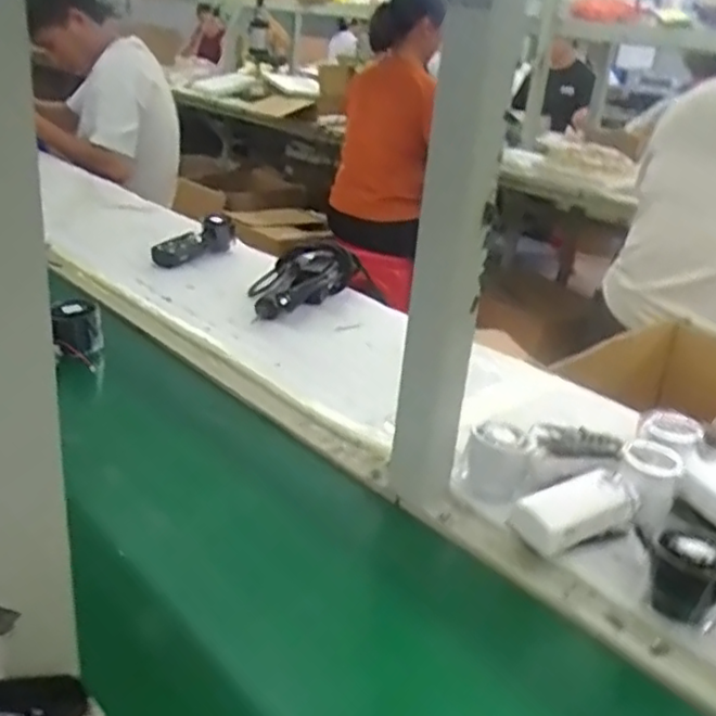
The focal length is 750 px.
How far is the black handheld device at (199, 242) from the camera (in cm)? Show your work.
Edges: (150, 254), (234, 227)
Physical size ~ 14.4 cm
Apparent size = sqrt((234 - 150)**2 + (254 - 227)**2) = 88 px
Distance from the camera = focal length * physical size / apparent size = 750 * 14.4 / 88 = 122.7 cm
